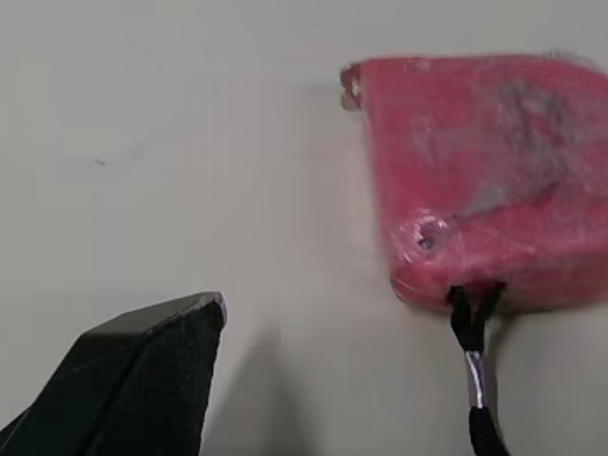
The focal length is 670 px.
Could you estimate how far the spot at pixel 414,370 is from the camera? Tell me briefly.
The camera sees the spot at pixel 414,370 at a depth of 108 millimeters.

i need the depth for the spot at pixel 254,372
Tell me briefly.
The spot at pixel 254,372 lies at roughly 111 millimeters from the camera.

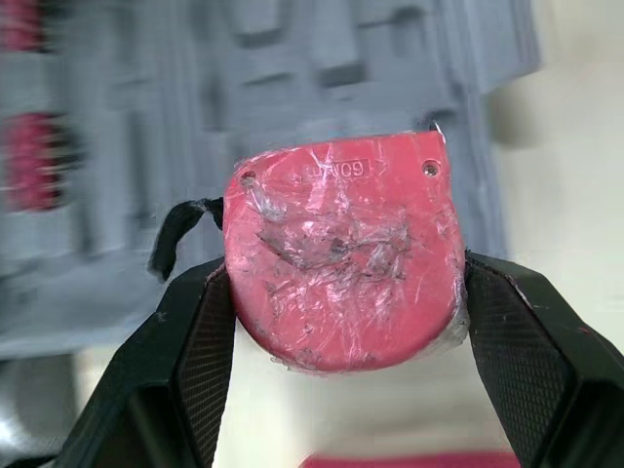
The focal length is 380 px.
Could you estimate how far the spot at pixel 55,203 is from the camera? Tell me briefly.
The camera sees the spot at pixel 55,203 at a depth of 179 millimeters.

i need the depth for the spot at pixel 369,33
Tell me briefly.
The spot at pixel 369,33 lies at roughly 168 millimeters from the camera.

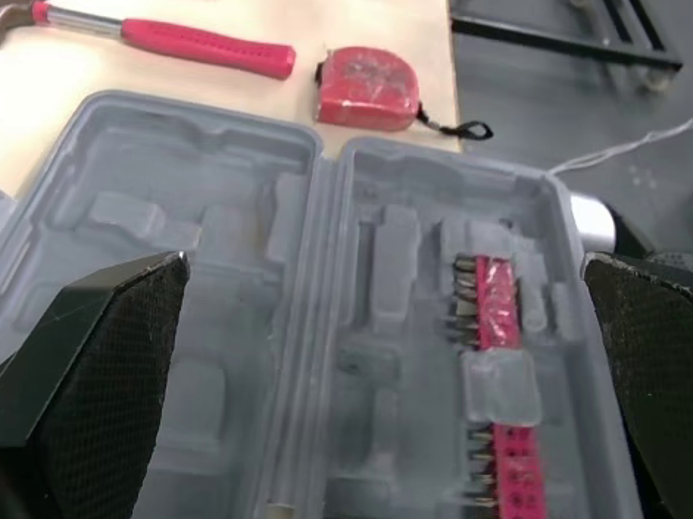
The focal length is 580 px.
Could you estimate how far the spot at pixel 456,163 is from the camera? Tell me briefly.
The camera sees the spot at pixel 456,163 at a depth of 296 millimeters.

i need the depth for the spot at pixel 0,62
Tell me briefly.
The spot at pixel 0,62 lies at roughly 309 millimeters from the camera.

